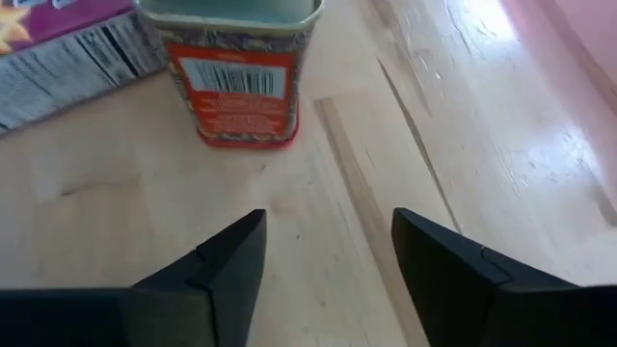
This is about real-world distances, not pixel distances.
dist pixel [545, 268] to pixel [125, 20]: 21.4cm
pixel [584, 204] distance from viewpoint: 16.0cm
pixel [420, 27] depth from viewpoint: 18.2cm
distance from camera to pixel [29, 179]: 13.6cm
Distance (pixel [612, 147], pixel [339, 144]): 15.4cm
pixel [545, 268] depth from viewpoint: 14.8cm
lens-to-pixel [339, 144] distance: 15.6cm
